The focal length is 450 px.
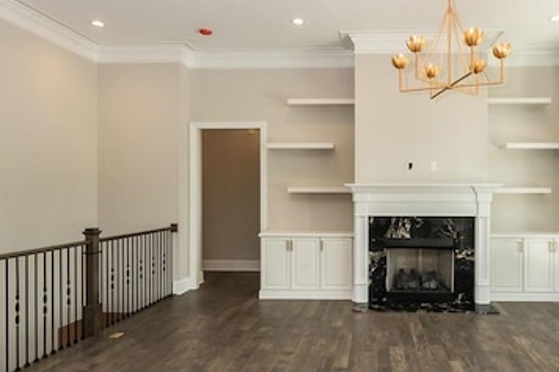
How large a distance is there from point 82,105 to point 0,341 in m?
2.79

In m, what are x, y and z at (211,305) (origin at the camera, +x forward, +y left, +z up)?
(5.44, 0.77, -1.41)

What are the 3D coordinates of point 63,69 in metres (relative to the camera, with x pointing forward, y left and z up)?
(5.68, 2.45, 1.33)

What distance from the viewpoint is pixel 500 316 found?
4.52 m

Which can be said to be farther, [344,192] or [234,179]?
[234,179]

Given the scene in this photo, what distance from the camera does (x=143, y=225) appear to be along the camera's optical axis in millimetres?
6119

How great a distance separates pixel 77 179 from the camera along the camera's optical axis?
5911mm

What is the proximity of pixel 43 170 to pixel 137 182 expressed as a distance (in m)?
1.10

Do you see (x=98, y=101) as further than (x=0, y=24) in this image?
Yes

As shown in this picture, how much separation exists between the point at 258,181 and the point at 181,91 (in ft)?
7.61

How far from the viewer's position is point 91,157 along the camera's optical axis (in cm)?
614

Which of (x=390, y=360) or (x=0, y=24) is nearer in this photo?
(x=390, y=360)

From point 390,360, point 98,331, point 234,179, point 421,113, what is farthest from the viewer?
point 234,179

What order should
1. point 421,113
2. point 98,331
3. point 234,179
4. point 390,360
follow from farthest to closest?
point 234,179
point 421,113
point 98,331
point 390,360

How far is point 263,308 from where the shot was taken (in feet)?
17.1

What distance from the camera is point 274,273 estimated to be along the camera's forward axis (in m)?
5.62

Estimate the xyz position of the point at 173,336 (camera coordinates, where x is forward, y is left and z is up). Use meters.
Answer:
(4.25, 0.94, -1.38)

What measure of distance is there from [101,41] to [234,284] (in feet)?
11.9

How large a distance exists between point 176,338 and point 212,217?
400 centimetres

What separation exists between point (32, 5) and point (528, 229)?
243 inches

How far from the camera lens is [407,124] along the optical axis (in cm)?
533

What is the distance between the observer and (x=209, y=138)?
8091mm

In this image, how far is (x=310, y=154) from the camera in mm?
6121
